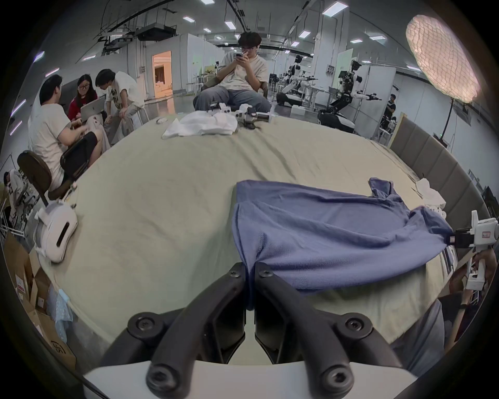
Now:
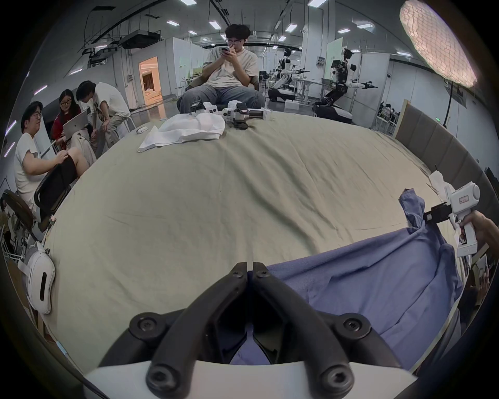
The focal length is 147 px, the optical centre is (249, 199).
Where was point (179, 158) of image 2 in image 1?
[200, 146]
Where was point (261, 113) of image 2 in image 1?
[267, 117]
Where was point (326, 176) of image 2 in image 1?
[312, 169]
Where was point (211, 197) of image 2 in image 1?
[227, 174]
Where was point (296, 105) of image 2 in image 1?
[302, 110]
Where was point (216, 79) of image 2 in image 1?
[229, 82]
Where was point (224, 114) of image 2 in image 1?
[236, 115]
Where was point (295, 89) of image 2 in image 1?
[303, 95]
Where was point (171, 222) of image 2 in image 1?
[197, 187]
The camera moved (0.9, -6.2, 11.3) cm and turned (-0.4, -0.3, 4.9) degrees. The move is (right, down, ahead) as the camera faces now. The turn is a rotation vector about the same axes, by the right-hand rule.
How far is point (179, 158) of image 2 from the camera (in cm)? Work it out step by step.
Same point in image 1: (200, 146)
Lens distortion: too large to triangulate
Depth ≈ 37.6 cm
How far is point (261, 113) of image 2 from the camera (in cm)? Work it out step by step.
Same point in image 1: (267, 117)
Lens distortion: too large to triangulate
Depth ≈ 63.5 cm
